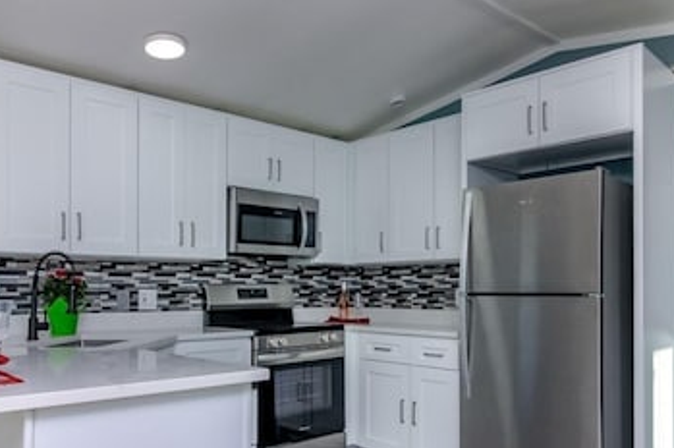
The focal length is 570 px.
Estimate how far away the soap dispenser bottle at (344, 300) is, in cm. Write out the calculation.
Edge pixels: (345, 280), (343, 320)
Real size ≈ 31.9 cm
Size in the image = sqrt((345 - 343)^2 + (320 - 280)^2) = 40 px
Depth = focal length * real size / size in the image = 570 * 31.9 / 40 = 454.6 cm
